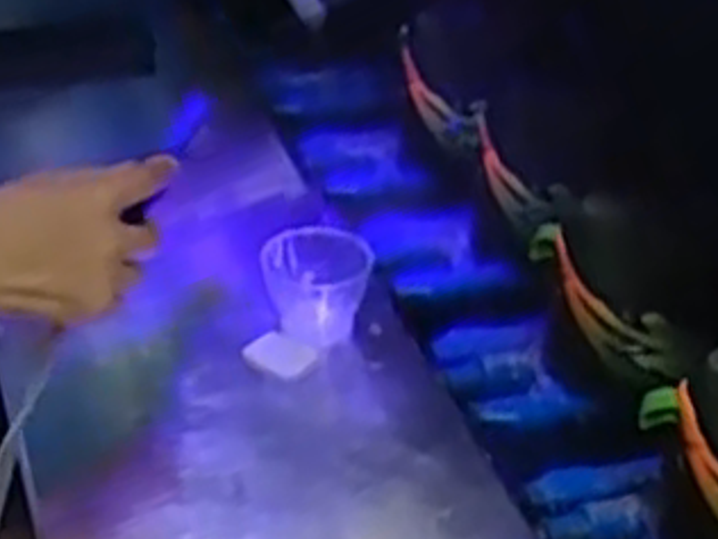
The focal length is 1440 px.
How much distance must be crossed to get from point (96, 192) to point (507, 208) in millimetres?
291

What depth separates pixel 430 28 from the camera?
3.162 feet

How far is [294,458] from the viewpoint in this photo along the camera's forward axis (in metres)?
0.74

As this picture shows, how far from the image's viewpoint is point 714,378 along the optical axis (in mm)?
678

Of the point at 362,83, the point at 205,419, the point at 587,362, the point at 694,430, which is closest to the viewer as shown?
the point at 694,430

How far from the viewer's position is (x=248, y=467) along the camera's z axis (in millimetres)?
741

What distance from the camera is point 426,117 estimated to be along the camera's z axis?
3.236 ft

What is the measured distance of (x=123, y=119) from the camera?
120.0cm

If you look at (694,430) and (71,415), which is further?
(71,415)

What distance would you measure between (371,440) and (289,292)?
0.368 ft

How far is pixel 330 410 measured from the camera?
30.52 inches

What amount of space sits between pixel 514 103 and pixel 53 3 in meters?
0.48

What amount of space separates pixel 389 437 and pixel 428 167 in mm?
304

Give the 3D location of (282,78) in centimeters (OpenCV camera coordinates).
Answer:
(-6.0, -15.0, 113.2)

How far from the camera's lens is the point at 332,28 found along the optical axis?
1084 mm

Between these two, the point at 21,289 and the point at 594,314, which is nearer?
the point at 21,289

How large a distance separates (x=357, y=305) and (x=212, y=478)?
0.14 metres

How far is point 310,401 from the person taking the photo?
0.78 meters

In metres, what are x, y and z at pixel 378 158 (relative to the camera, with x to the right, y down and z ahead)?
(0.014, -0.079, 1.025)

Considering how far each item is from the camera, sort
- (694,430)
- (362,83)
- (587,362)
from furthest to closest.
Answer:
(362,83), (587,362), (694,430)

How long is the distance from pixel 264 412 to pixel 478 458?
11.7 centimetres

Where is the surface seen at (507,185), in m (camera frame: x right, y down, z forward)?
(0.092, -0.052, 0.893)

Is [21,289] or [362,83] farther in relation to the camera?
[362,83]
